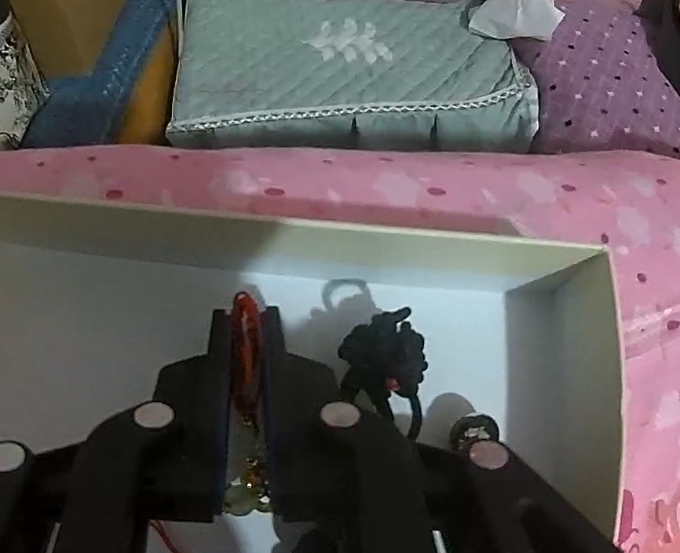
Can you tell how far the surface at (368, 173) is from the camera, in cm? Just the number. 15.7
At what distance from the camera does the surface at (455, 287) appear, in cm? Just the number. 13.9
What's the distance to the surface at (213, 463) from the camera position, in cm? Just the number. 7.5
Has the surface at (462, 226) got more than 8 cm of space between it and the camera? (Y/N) Y
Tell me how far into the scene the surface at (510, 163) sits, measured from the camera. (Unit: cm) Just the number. 16.9
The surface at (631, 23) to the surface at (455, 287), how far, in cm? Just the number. 71.3
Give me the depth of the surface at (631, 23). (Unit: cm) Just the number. 57.4
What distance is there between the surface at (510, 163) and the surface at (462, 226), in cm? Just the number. 4.0
